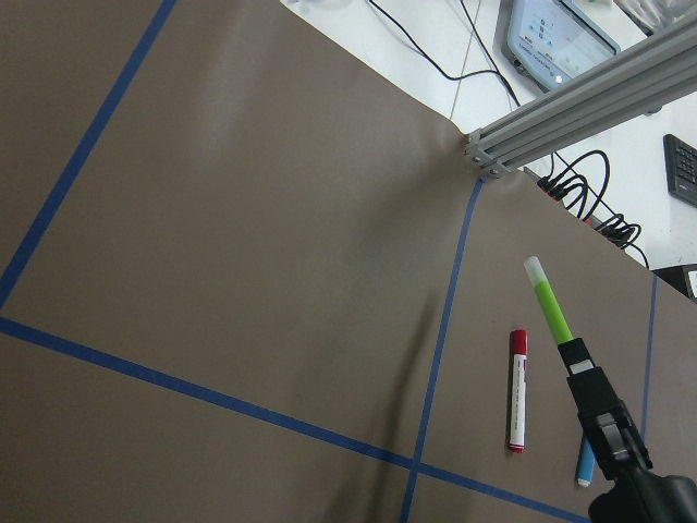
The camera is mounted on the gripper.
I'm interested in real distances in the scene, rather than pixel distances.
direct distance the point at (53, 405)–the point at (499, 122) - 21.0 inches
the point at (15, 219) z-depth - 14.9 inches
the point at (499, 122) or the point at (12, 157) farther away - The point at (499, 122)
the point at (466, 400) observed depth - 22.5 inches
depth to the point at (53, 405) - 14.6 inches
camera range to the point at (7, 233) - 14.7 inches
